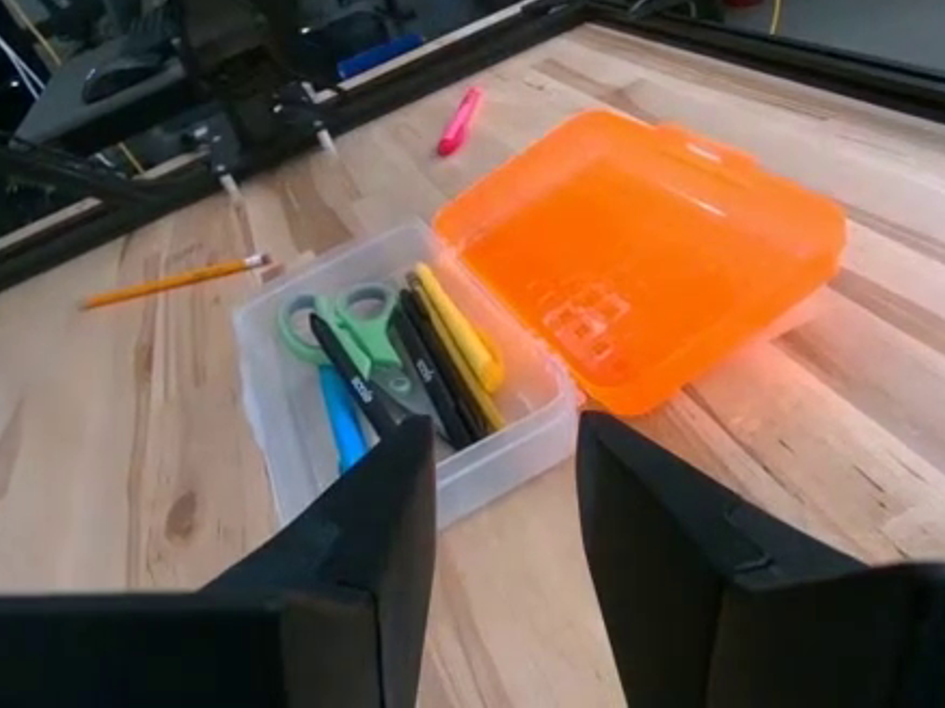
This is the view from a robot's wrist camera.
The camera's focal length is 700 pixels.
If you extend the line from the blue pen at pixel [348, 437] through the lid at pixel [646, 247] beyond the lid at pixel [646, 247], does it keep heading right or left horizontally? right
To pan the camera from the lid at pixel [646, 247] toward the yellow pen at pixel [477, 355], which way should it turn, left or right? left
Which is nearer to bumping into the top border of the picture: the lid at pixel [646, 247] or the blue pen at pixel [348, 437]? the lid
